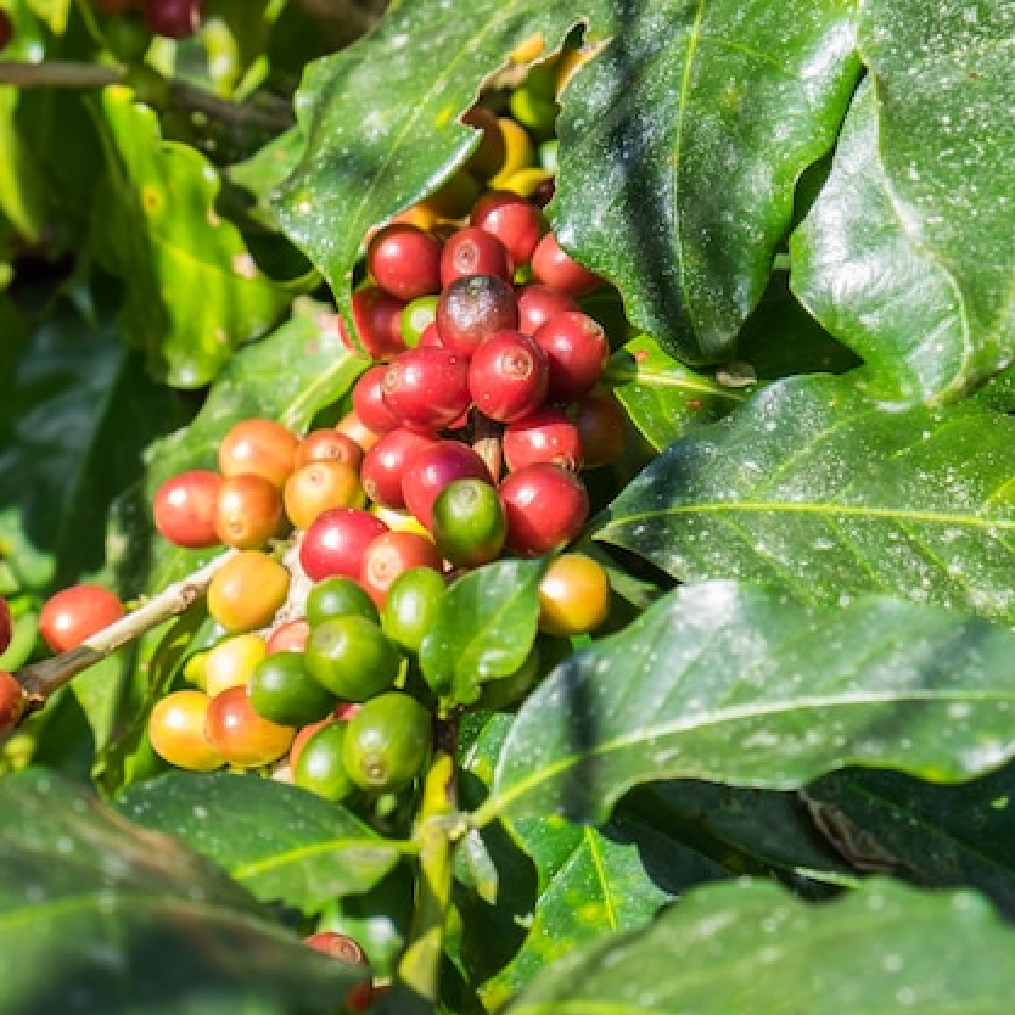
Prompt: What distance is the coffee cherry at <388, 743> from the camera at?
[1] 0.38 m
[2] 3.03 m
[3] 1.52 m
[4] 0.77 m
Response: [1] 0.38 m

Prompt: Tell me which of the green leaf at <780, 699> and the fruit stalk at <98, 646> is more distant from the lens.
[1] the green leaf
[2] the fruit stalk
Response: [2] the fruit stalk

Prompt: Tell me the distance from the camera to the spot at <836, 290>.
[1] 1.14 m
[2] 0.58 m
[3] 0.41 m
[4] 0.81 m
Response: [3] 0.41 m

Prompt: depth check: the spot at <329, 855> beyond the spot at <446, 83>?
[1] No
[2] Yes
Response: [1] No

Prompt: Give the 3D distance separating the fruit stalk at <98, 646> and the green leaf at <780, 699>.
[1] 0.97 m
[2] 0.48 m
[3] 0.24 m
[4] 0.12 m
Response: [4] 0.12 m

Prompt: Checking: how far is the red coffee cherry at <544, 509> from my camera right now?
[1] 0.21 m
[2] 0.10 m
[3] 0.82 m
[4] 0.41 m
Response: [4] 0.41 m

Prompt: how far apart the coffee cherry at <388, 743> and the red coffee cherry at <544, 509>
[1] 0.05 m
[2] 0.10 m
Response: [1] 0.05 m

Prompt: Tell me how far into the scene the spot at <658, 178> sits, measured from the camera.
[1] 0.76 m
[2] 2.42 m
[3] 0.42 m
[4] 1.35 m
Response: [3] 0.42 m

